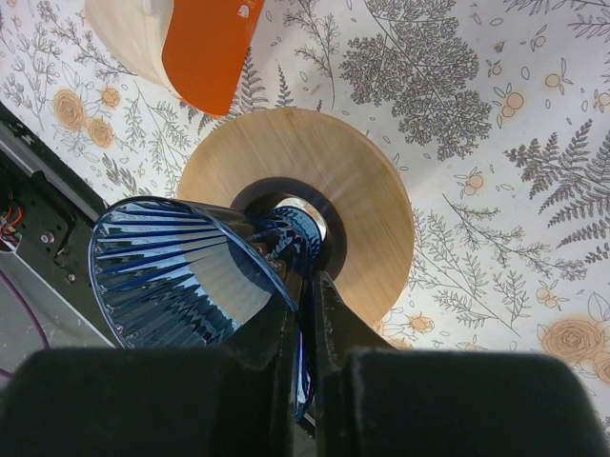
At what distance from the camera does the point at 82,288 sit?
0.45m

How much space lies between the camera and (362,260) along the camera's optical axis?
0.17 metres

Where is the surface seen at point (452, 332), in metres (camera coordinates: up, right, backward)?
(-0.088, 0.126, -0.327)

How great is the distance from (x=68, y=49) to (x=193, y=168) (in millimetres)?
279

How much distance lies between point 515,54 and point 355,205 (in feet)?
0.59

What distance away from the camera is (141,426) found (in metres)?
0.03

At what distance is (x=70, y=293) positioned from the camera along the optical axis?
0.46 metres

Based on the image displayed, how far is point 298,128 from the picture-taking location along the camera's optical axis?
158 mm

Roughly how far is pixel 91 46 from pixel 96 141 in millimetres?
88

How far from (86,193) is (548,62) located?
0.44 metres

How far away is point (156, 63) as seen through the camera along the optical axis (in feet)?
0.78

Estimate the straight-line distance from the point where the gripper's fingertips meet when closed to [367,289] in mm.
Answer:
39

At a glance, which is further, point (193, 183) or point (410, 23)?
point (410, 23)

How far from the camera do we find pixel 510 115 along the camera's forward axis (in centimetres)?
25.8

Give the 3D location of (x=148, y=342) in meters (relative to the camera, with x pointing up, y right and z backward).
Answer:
(-0.046, -0.067, -0.154)

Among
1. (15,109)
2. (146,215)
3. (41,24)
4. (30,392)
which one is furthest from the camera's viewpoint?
(15,109)

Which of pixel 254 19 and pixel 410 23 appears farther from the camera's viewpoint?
pixel 254 19

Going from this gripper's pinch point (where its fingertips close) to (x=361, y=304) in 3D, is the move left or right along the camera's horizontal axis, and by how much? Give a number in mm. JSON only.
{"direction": "right", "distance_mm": 27}

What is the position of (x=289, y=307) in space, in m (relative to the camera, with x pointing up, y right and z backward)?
(-0.021, -0.005, -0.105)

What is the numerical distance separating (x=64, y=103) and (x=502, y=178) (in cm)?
41.0

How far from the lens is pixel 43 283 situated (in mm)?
475

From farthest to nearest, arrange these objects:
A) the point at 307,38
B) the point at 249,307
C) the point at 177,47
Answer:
the point at 307,38 → the point at 177,47 → the point at 249,307

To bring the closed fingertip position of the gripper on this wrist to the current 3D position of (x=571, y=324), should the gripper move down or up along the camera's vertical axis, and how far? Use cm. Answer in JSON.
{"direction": "down", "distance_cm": 5.4}

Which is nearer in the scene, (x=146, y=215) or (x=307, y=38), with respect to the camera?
(x=146, y=215)

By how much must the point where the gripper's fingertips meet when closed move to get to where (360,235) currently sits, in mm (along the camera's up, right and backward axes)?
(18, 25, -17)

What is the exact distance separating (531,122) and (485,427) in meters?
0.28

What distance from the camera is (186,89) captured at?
0.865 ft
